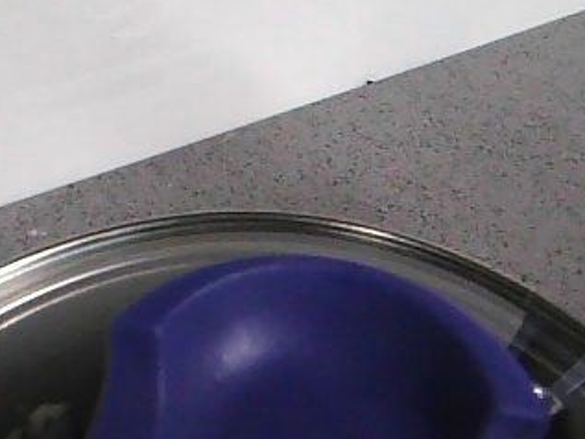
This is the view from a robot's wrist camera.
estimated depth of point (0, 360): 17.5 cm
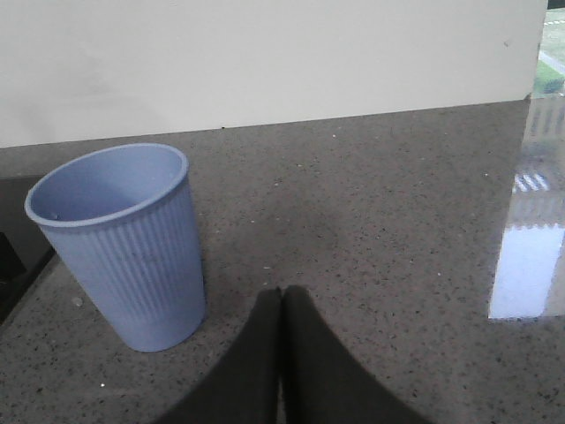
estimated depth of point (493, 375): 22.5 cm
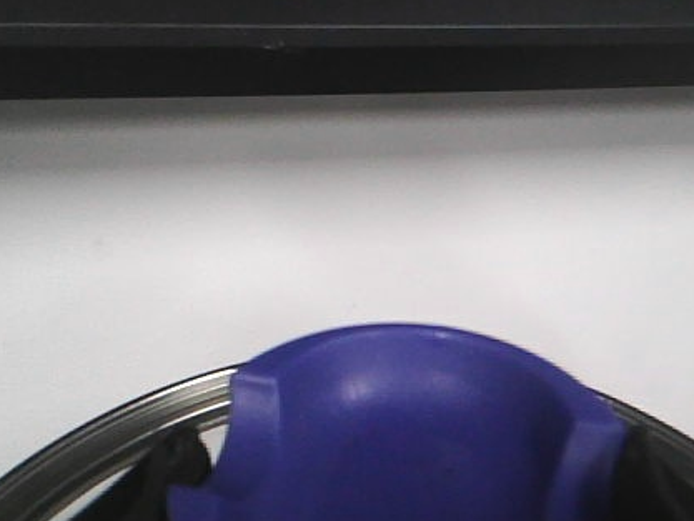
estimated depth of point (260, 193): 33.3 cm
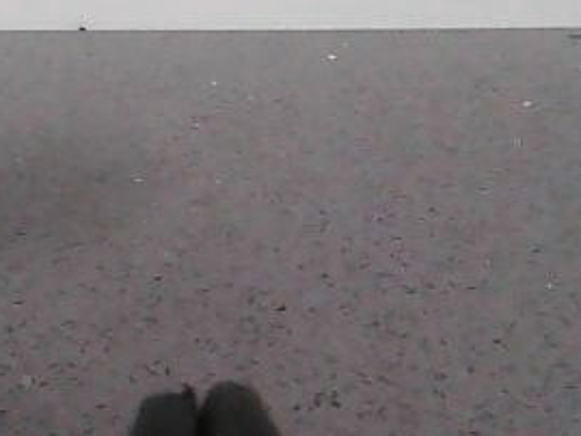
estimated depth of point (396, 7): 56.5 cm
